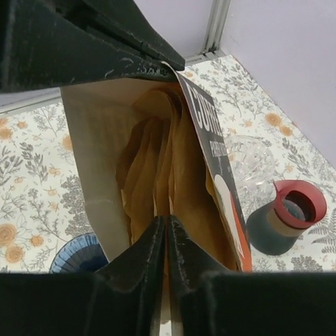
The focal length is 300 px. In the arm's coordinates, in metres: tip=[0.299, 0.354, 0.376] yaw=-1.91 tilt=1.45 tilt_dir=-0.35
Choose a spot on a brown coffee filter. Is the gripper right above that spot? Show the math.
Brown coffee filter: at (150, 163)
Spot straight below the gripper: (164, 223)
Error right in the picture ≈ -0.008 m
Error up in the picture ≈ 0.044 m
Picture right, in the arm's axes = (cos(yaw), sin(yaw)) = (cos(-1.91), sin(-1.91)) = (-0.333, -0.943)
Picture up, in the arm's axes = (-sin(yaw), cos(yaw)) = (0.943, -0.333)
Move = error right * picture right + error up * picture up = -0.008 * (-0.333, -0.943) + 0.044 * (0.943, -0.333) = (0.044, -0.007) m
New position = tip + move = (0.299, 0.354) + (0.044, -0.007) = (0.343, 0.347) m
Distance to move = sqrt(0.044^2 + (-0.007)^2) = 0.045 m
Lined up (within 0.02 m)? 0.045 >= 0.02, so no
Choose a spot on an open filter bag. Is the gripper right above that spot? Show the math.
Open filter bag: at (93, 144)
Spot straight below the gripper: (164, 223)
Error right in the picture ≈ -0.042 m
Error up in the picture ≈ 0.048 m
Picture right, in the arm's axes = (cos(yaw), sin(yaw)) = (cos(-1.91), sin(-1.91)) = (-0.333, -0.943)
Picture up, in the arm's axes = (-sin(yaw), cos(yaw)) = (0.943, -0.333)
Move = error right * picture right + error up * picture up = -0.042 * (-0.333, -0.943) + 0.048 * (0.943, -0.333) = (0.059, 0.024) m
New position = tip + move = (0.299, 0.354) + (0.059, 0.024) = (0.358, 0.378) m
Distance to move = sqrt(0.059^2 + 0.024^2) = 0.064 m
Lined up (within 0.02 m)? 0.064 >= 0.02, so no
